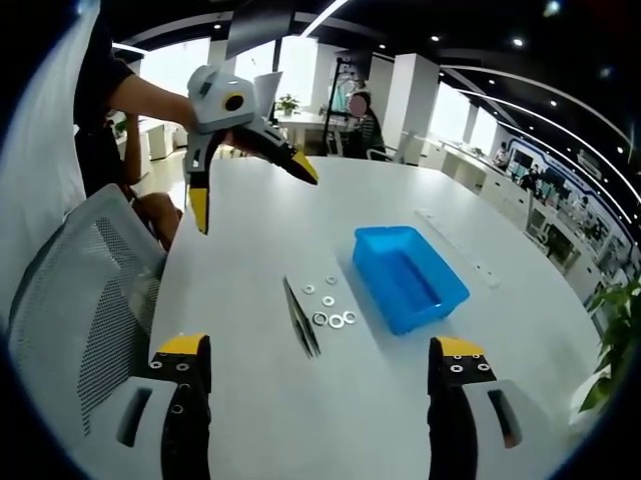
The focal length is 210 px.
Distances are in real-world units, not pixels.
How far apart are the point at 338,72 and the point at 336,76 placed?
0.056 meters

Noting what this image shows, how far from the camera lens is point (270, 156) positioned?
0.843 ft

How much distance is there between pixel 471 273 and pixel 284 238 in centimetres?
38.0

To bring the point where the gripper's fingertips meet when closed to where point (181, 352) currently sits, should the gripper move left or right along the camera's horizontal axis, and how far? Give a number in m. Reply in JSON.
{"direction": "left", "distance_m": 0.072}

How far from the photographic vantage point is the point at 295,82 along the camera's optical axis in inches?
126.03

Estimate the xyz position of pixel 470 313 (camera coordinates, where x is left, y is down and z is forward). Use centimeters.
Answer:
(-24.5, 11.4, 27.3)

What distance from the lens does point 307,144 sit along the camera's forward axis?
2722 mm

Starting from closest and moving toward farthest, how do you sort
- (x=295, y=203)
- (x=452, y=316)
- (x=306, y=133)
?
(x=452, y=316)
(x=295, y=203)
(x=306, y=133)

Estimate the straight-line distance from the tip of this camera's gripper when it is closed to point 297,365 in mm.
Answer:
102

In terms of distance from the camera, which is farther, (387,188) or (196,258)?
(387,188)

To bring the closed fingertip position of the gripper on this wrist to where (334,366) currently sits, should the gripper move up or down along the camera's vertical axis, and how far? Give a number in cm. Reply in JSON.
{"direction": "down", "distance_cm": 7.0}

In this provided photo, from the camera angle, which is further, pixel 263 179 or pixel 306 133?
pixel 306 133

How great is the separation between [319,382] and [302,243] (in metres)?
0.230

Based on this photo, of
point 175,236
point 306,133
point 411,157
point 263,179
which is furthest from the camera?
point 411,157

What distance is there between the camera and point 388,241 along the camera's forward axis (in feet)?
1.154

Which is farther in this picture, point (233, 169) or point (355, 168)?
point (355, 168)

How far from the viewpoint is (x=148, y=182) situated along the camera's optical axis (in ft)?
6.944

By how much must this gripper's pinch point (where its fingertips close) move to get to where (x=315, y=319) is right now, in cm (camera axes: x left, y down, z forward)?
(1.1, 3.0, 12.2)

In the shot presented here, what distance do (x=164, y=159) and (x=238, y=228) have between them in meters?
4.088

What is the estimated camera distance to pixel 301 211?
445mm

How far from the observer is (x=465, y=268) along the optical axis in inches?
14.36

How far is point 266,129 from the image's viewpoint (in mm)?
246

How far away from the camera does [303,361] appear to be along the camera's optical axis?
202 mm

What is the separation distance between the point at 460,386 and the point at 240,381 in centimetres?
19.7

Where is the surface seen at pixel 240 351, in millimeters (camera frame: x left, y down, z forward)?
(88, 117, 198)

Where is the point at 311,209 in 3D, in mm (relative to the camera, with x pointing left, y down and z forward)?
(21, -77, 460)

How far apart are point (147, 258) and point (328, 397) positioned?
0.315 m
